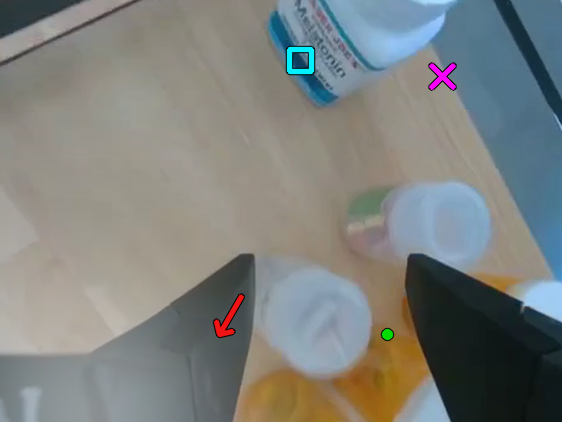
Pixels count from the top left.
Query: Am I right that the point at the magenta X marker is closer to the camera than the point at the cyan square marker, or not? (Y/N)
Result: N
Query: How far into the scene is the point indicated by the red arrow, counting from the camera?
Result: 7.5 centimeters
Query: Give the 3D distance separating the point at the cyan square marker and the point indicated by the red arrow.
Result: 13.0 centimeters
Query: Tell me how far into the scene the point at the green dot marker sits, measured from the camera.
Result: 19.2 centimeters
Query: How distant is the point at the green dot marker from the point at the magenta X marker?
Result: 13.5 centimeters
